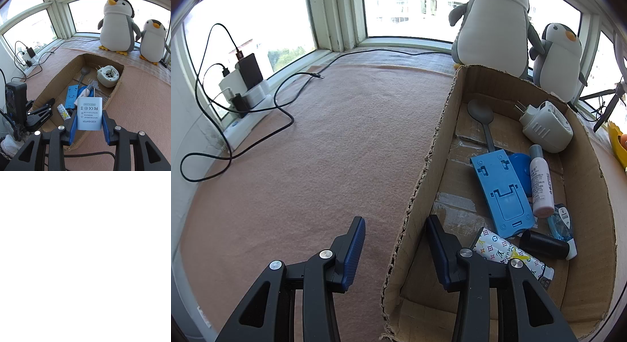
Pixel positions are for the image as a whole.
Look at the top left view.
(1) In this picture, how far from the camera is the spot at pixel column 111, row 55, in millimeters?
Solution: 348 mm.
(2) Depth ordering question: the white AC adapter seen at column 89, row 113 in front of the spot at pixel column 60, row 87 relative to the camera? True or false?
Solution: True.
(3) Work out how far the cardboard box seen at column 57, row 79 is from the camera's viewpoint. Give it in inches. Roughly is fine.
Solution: 10 in.
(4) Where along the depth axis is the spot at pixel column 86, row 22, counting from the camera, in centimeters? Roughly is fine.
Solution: 45 cm.
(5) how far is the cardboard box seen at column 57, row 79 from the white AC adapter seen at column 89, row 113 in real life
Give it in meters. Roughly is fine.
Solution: 0.18 m.
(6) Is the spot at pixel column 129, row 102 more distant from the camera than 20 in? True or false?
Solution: False.
